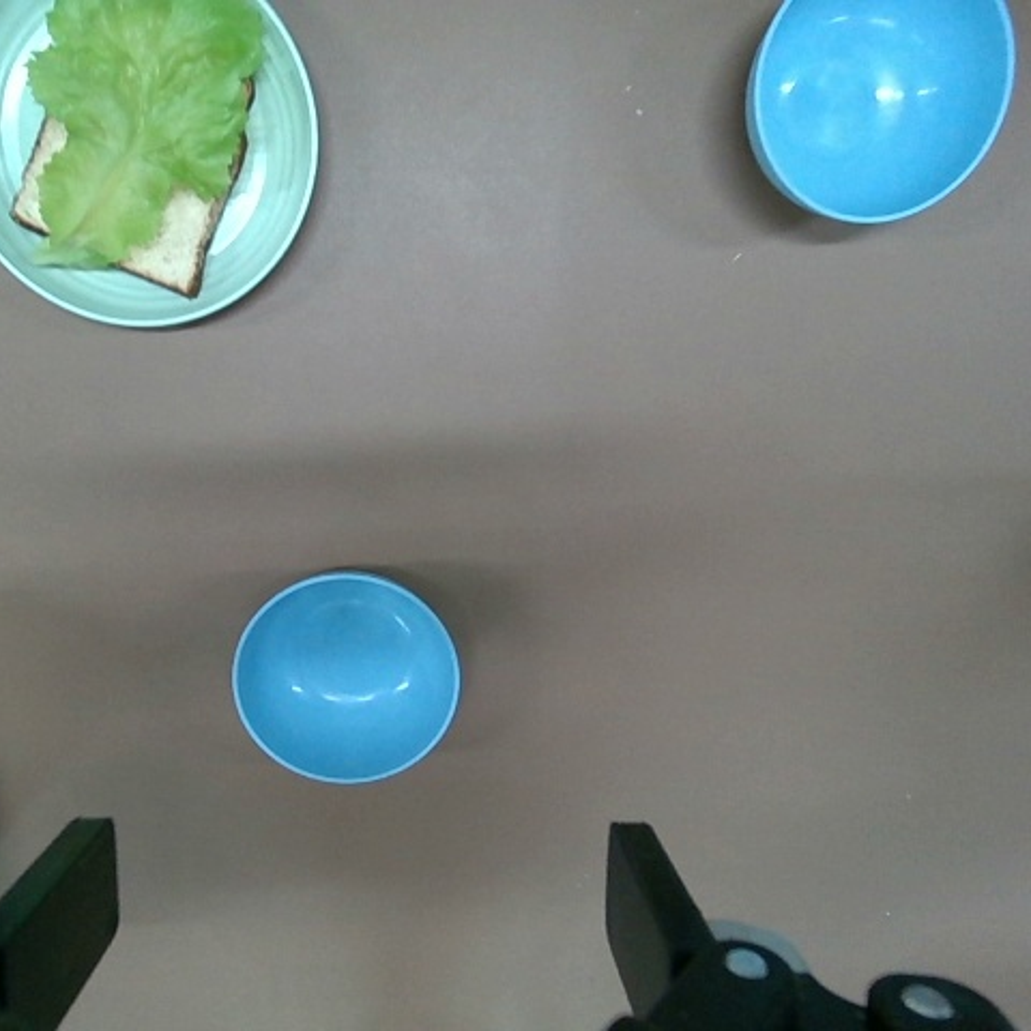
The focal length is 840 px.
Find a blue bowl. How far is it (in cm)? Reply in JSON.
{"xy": [346, 677], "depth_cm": 54.4}
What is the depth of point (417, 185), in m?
0.466
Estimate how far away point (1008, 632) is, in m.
0.549
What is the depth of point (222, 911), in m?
0.594
